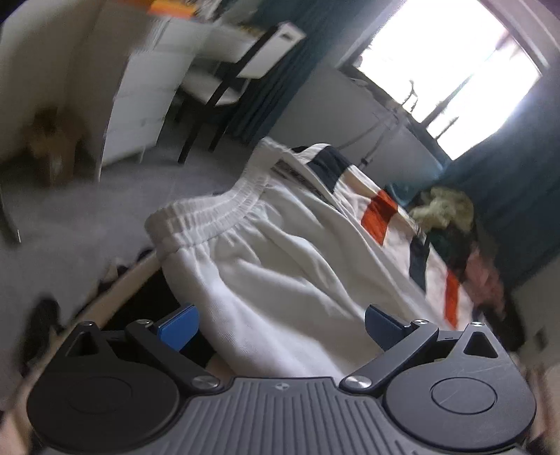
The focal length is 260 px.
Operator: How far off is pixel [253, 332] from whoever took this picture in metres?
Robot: 0.247
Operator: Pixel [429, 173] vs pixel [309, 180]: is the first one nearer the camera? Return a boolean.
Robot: False
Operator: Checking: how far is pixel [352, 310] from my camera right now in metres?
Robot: 0.350
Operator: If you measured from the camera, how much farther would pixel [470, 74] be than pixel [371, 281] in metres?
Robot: 0.809
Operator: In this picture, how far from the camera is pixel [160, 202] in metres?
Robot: 1.207
